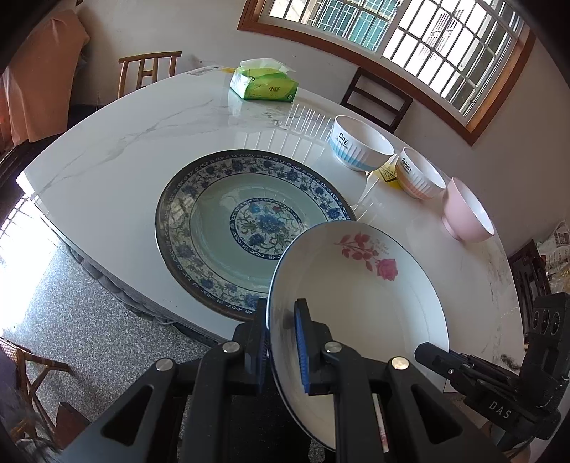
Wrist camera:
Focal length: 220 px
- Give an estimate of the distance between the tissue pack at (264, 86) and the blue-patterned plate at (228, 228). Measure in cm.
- ~36 centimeters.
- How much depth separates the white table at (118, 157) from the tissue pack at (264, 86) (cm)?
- ~15 centimeters.
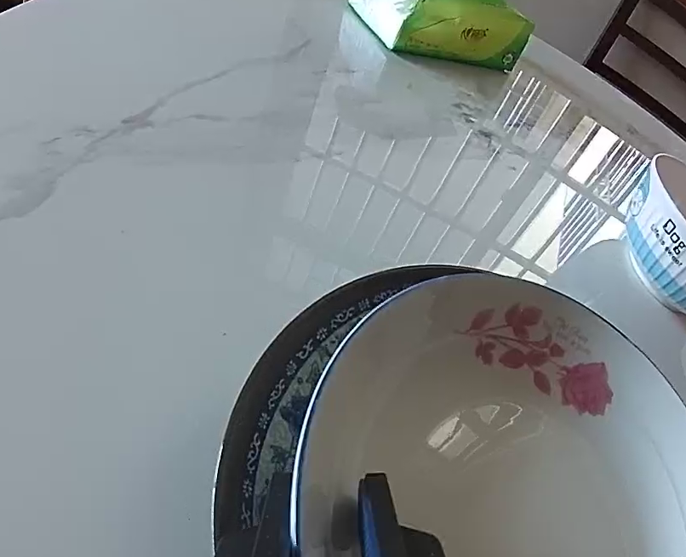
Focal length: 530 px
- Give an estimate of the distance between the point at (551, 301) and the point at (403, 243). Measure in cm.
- ~9 centimeters.
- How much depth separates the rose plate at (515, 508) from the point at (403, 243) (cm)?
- ~10 centimeters.
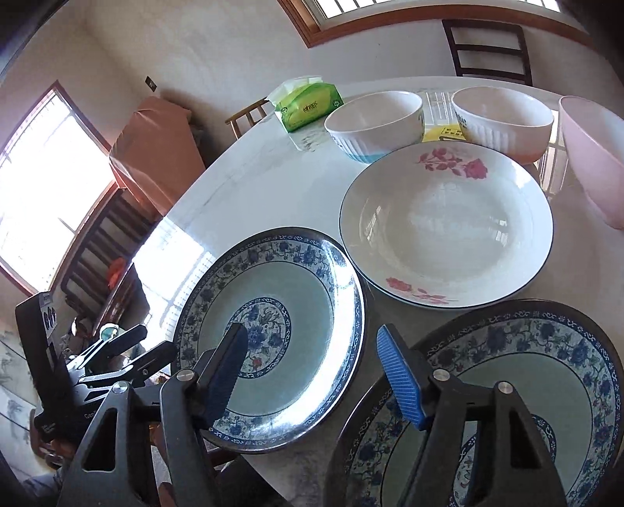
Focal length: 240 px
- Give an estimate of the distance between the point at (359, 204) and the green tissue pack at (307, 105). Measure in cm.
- ~32 centimeters.
